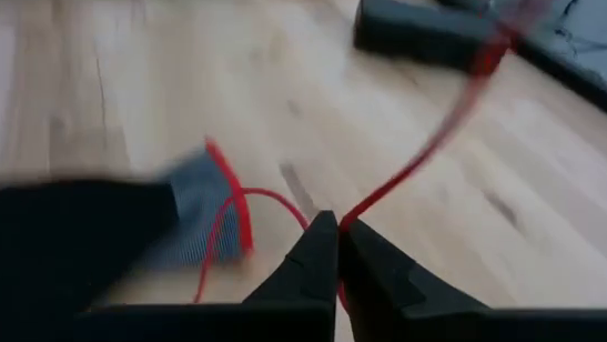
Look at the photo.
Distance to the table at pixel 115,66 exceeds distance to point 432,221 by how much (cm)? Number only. 6.8
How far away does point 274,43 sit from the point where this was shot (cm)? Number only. 36.6
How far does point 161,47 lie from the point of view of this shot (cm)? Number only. 33.0
